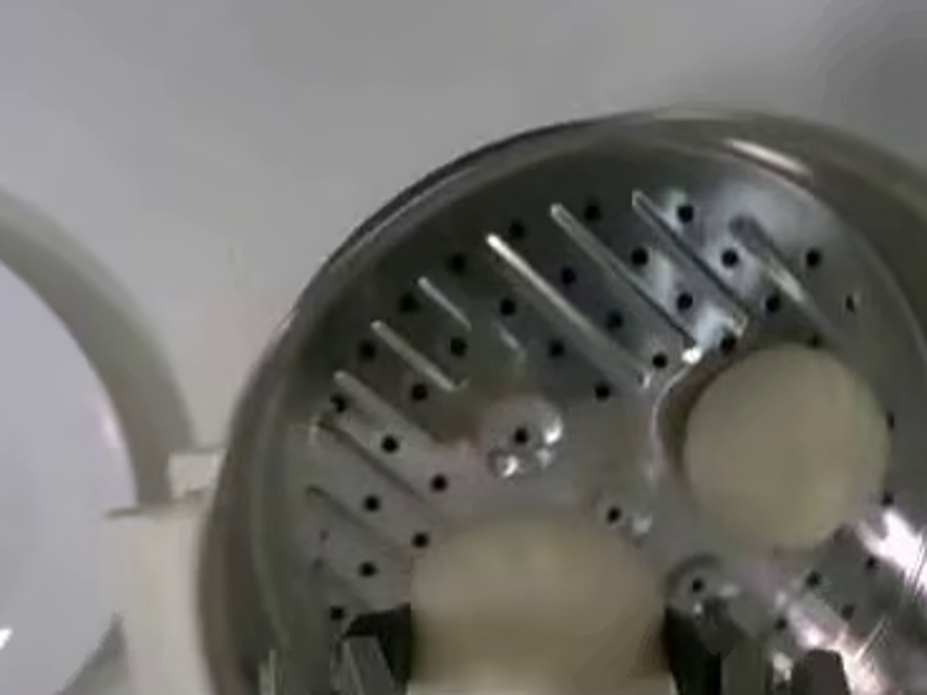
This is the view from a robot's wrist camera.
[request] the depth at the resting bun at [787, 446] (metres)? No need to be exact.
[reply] approx. 0.29 metres
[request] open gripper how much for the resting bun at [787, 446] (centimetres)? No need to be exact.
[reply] approx. 7 centimetres
